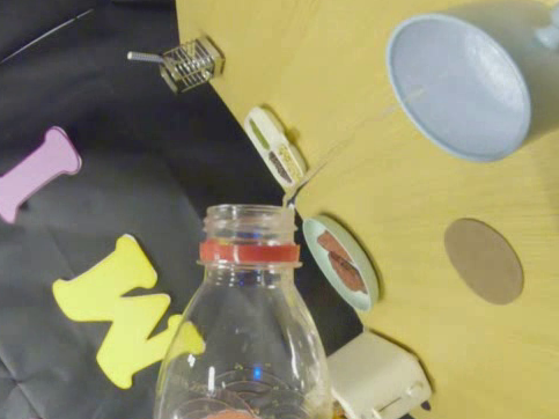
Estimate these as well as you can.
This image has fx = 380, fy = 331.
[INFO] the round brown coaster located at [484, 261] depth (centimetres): 35
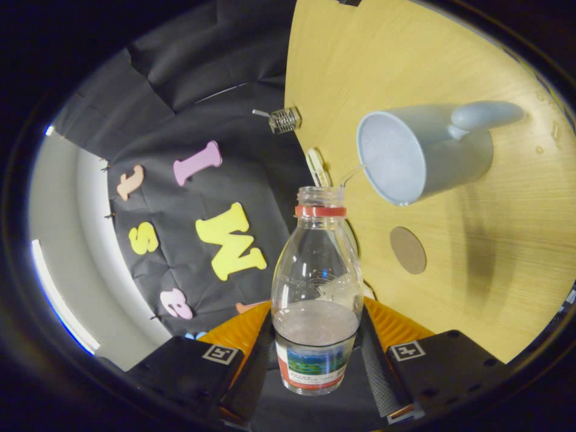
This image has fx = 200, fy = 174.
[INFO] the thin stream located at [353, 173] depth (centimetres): 43
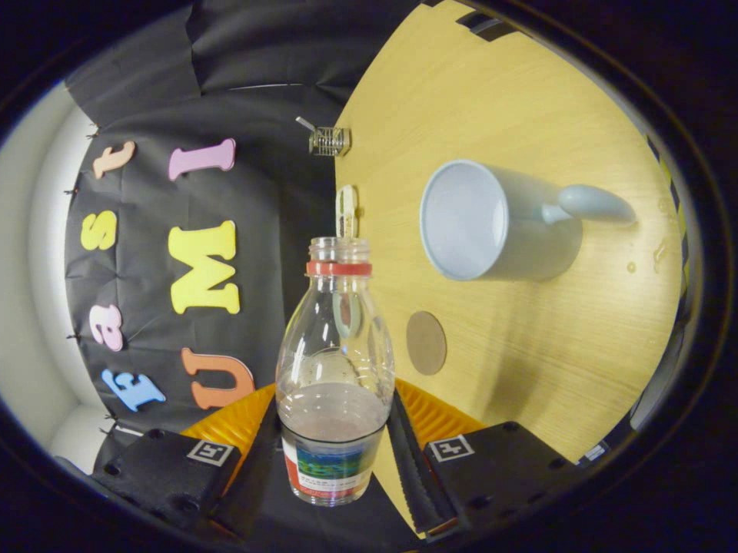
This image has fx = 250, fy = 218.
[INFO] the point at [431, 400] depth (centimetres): 11
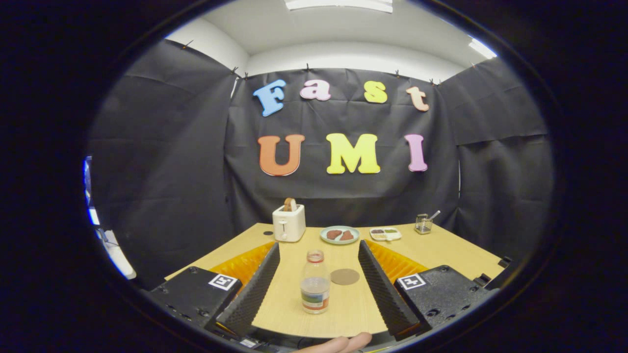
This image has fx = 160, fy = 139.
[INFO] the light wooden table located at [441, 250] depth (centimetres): 47
